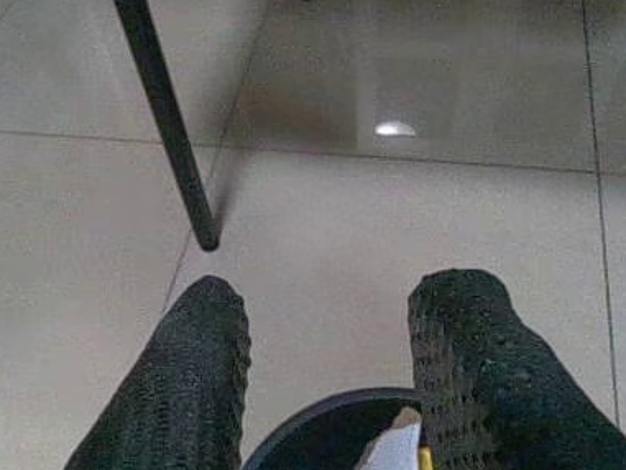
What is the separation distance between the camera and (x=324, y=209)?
915 mm

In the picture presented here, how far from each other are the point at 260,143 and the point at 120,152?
0.210 meters

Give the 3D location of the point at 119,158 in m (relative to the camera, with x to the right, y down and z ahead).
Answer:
(-0.290, -0.112, 0.975)

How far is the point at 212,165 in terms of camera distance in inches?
38.13

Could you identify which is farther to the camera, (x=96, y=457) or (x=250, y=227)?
(x=250, y=227)

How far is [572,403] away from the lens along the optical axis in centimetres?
6.7

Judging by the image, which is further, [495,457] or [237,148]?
[237,148]

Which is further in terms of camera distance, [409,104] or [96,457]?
[409,104]

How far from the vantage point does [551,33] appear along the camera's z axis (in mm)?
1077

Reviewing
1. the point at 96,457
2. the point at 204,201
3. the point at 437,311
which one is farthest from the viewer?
the point at 204,201

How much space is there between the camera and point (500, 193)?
3.003 feet

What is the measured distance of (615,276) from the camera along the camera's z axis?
837 millimetres

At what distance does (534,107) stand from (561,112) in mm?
37

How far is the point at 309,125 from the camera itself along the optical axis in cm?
99.9

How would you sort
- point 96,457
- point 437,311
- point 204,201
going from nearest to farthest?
1. point 96,457
2. point 437,311
3. point 204,201

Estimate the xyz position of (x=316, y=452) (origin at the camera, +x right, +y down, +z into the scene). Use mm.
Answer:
(2, 187, 561)

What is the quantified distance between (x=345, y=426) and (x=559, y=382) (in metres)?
0.501

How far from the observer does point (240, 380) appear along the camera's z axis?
79 mm

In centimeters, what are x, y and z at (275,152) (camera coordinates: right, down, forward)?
(-5.7, -11.9, 97.5)

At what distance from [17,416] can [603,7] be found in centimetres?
106.0

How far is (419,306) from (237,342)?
0.028 meters

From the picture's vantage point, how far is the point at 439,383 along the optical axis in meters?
0.085

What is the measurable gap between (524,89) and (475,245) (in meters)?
0.289
